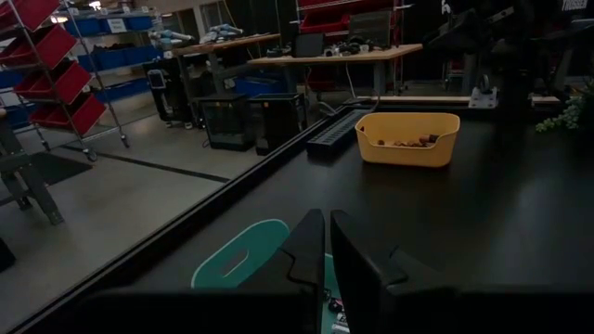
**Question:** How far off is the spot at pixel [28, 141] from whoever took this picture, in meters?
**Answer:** Close to 3.952 m.

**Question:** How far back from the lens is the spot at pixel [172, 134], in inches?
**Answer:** Depth: 156.8 in.

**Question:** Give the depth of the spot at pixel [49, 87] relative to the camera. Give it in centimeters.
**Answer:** I'd estimate 306.3 cm.

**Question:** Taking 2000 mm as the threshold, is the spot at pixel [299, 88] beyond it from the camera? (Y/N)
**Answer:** Y

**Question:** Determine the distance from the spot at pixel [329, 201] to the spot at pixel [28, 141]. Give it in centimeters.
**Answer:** Roughly 509.0 cm.

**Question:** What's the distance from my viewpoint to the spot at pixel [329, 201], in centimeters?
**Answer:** The depth is 41.6 cm.

